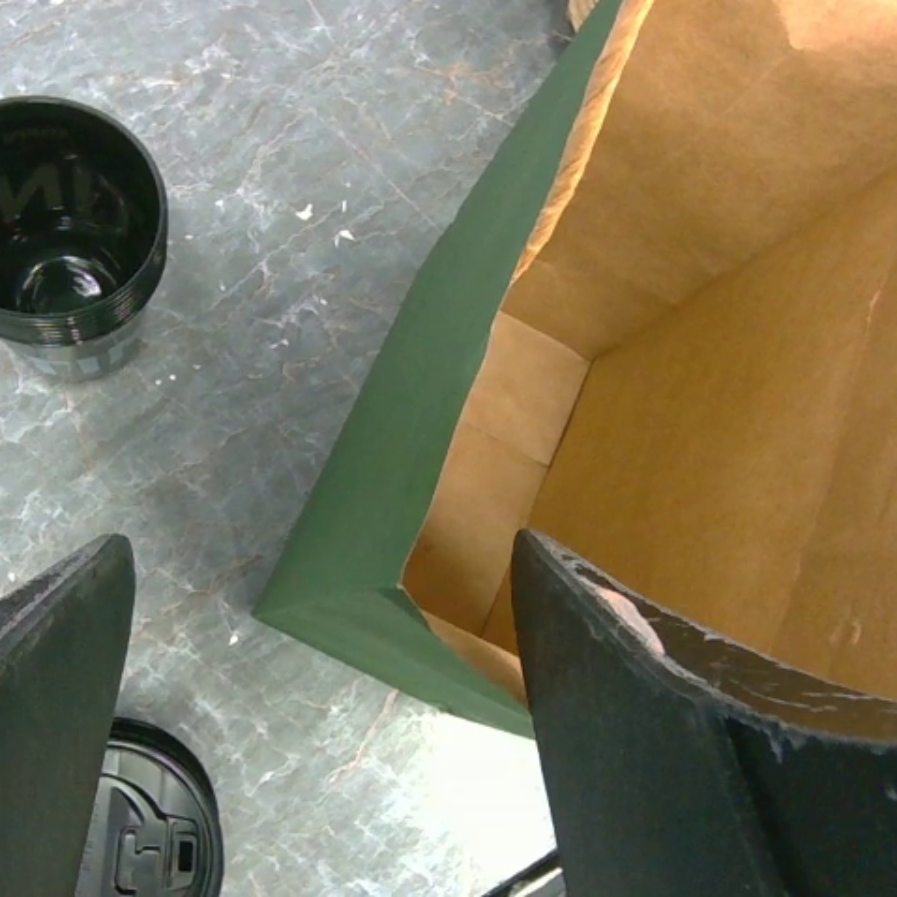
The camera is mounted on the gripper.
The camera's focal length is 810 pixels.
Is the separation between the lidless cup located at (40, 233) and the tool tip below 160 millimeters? No
